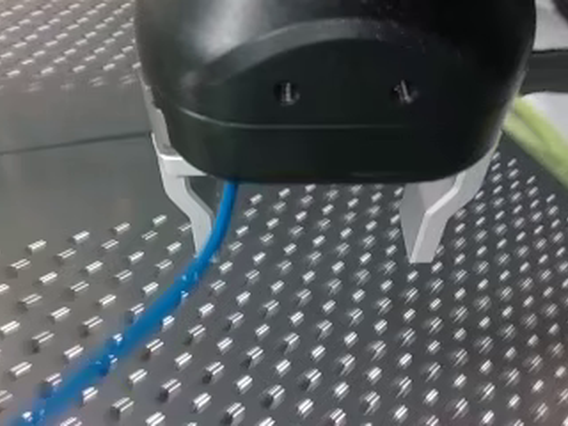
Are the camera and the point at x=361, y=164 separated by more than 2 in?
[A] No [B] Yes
[B]
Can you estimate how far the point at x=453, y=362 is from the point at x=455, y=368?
0.1 in
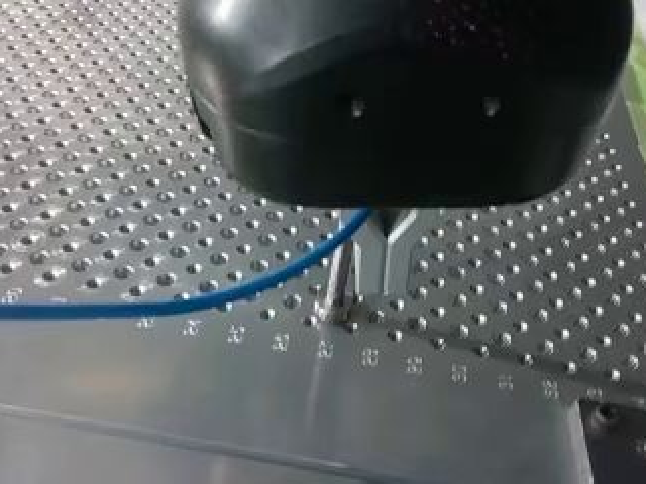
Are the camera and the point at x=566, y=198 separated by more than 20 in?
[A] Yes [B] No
[B]
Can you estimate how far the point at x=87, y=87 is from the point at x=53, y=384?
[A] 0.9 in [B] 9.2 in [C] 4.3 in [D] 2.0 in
[B]
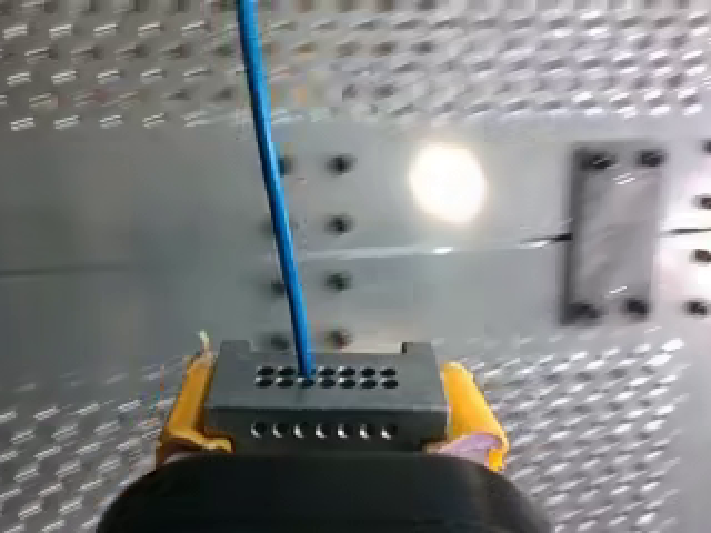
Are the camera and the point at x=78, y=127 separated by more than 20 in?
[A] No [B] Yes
[A]
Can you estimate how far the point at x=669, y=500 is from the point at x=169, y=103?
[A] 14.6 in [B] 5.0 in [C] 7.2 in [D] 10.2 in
[A]
